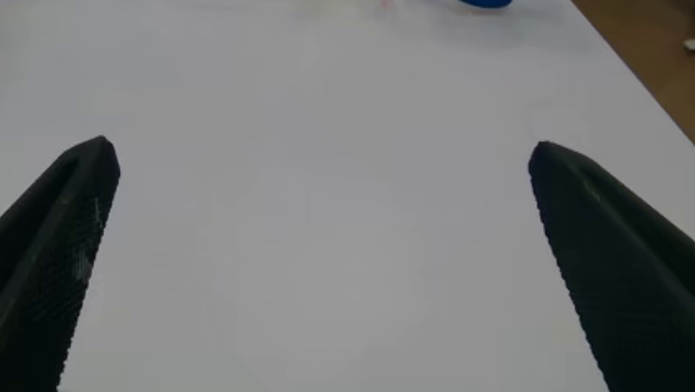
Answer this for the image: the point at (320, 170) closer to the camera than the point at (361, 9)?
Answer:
Yes
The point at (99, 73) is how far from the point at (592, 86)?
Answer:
Roughly 0.380 metres
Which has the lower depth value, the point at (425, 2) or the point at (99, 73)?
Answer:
The point at (99, 73)
